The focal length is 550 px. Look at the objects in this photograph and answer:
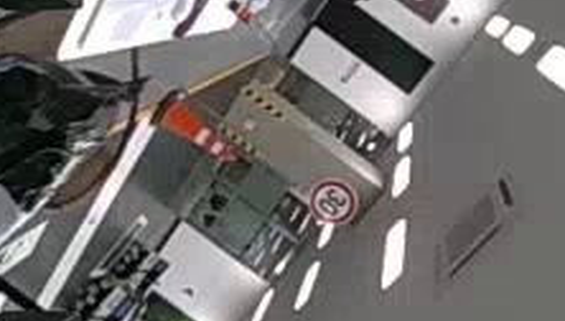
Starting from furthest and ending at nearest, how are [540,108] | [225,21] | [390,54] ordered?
1. [390,54]
2. [540,108]
3. [225,21]

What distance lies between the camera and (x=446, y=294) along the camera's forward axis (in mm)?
3939

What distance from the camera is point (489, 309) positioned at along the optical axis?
3.293m

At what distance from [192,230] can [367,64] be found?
454.1 centimetres

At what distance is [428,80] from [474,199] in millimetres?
5045

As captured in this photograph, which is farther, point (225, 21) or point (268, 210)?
point (268, 210)

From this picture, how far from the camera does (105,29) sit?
3.886ft

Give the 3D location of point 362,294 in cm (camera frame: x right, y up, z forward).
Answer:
(82.9, -138.6, 570.9)

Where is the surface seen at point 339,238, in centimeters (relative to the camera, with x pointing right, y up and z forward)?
(87.3, -118.9, 843.9)

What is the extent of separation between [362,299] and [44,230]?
3.106m

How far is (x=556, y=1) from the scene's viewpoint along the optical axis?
6.257 metres

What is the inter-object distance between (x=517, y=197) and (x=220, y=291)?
7519mm

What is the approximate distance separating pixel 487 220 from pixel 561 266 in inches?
45.37

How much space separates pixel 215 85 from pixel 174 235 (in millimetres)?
4721

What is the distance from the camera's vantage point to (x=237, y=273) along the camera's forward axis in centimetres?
1061.5

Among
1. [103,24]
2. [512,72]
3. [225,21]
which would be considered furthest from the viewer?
[512,72]

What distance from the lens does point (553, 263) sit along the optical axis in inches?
118.55

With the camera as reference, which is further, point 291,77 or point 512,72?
point 291,77

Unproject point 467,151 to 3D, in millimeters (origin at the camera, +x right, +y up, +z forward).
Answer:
(1894, 92, 5661)

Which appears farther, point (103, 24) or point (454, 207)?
point (454, 207)

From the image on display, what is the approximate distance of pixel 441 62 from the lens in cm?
920.3

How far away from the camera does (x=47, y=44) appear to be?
161.3 centimetres

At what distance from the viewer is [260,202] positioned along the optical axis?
10.295 metres
